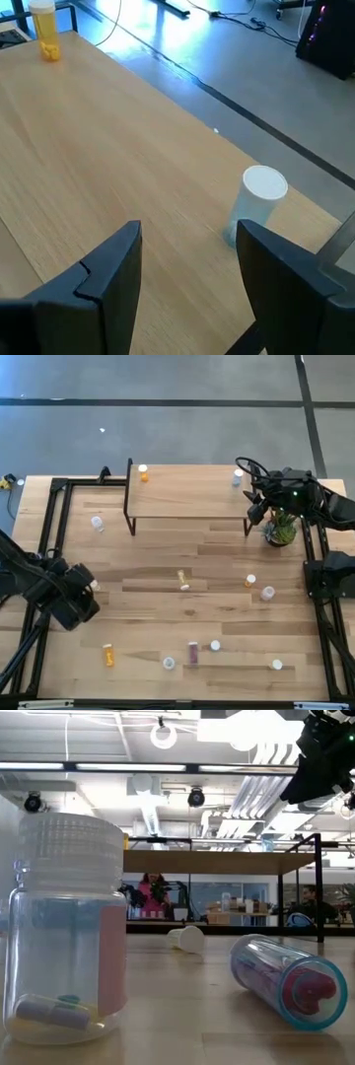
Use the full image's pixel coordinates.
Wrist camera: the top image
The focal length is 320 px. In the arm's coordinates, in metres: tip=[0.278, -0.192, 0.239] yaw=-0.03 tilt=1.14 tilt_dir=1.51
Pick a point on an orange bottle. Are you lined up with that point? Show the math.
Orange bottle: at (44, 29)
Spot straight below the gripper: (170, 334)
Error right in the picture ≈ -0.136 m
Error up in the picture ≈ 0.283 m
Picture right, in the arm's axes = (cos(yaw), sin(yaw)) = (cos(-0.03), sin(-0.03)) = (1.000, -0.030)
Picture up, in the arm's axes = (-sin(yaw), cos(yaw)) = (0.030, 1.000)
Move = error right × picture right + error up × picture up = -0.136 × (1.000, -0.030) + 0.283 × (0.030, 1.000) = (-0.128, 0.287) m
Goal = tip + move = (0.278, -0.192) + (-0.128, 0.287) = (0.150, 0.095) m
Length of the move = √((-0.128)² + 0.287²) = 0.314 m
Lined up (within 0.02 m)? 0.314 ≥ 0.02, so no
